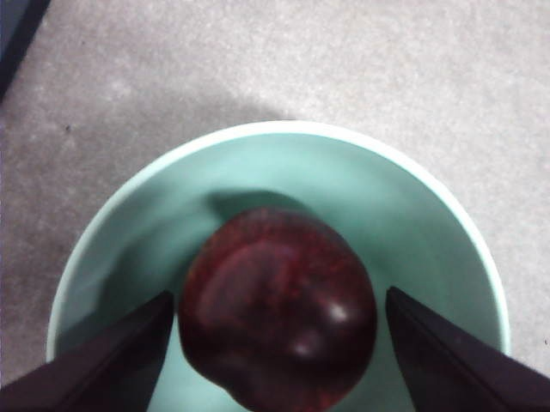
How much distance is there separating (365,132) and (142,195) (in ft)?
0.319

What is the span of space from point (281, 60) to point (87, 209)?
3.90 inches

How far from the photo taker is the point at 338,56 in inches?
6.46

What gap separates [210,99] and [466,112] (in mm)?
108

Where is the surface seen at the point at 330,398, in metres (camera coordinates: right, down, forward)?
(0.013, 0.050, 0.101)

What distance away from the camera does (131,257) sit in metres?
0.121

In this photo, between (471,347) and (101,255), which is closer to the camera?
(471,347)

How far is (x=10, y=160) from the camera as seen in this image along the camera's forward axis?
154mm

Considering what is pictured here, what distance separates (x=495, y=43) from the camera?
0.554ft

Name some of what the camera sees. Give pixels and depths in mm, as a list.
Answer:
- pale green bowl (284, 130): 105 mm
- dark maroon plum (275, 312): 97 mm

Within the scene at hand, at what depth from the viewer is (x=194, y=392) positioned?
0.147 metres

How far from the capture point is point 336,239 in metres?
0.115

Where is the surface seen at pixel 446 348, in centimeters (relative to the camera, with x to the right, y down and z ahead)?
(3.6, 3.1, 8.6)

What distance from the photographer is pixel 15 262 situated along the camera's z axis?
153mm

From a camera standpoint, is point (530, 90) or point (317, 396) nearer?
point (317, 396)

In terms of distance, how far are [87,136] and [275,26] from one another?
8.9 centimetres

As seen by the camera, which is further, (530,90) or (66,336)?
(530,90)

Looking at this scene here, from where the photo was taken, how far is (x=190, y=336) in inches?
4.12
